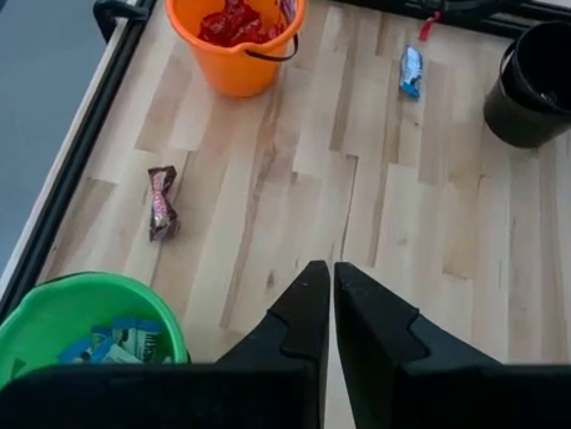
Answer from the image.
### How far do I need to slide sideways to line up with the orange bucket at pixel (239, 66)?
Left 8.0 cm.

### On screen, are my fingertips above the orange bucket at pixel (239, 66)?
No.

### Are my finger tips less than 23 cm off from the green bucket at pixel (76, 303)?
No.

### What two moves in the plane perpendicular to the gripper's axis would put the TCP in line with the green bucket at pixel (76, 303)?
Left 22.2 cm, down 16.3 cm.

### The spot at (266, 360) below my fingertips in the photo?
Yes.

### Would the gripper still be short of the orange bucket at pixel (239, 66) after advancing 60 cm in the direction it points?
No.

